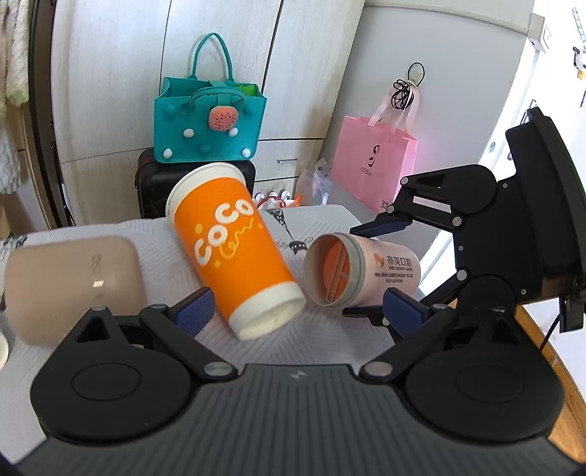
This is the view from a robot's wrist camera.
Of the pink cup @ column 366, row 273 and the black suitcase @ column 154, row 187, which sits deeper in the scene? The black suitcase.
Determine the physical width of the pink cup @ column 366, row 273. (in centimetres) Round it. 5 centimetres.
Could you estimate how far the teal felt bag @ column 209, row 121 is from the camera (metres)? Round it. 0.61 metres.
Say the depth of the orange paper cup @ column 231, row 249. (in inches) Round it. 7 inches.
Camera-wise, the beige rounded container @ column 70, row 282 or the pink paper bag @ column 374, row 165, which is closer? The beige rounded container.
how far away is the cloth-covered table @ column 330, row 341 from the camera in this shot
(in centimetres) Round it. 22 centimetres.
